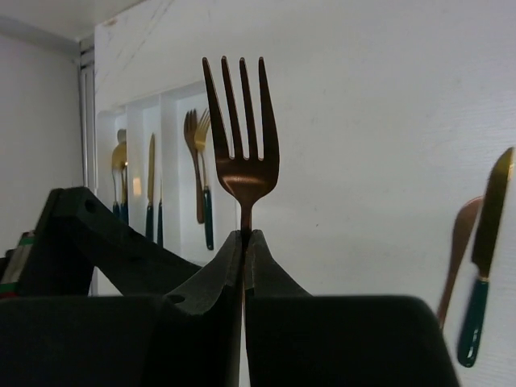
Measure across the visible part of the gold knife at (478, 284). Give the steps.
Physical span ≈ 19.2 cm
Edges: (463, 365), (503, 153)
Span in the image = √((503 − 463)² + (365 − 153)²) = 216 px
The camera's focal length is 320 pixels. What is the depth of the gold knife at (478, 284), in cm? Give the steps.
Distance = focal length × physical span / span in the image = 320 × 19.2 / 216 = 28.4 cm
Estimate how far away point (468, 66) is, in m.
0.283
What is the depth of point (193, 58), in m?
0.462
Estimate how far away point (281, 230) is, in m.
0.389
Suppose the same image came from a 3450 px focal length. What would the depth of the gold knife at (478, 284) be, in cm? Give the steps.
Distance = focal length × physical span / span in the image = 3450 × 19.2 / 216 = 306.7 cm
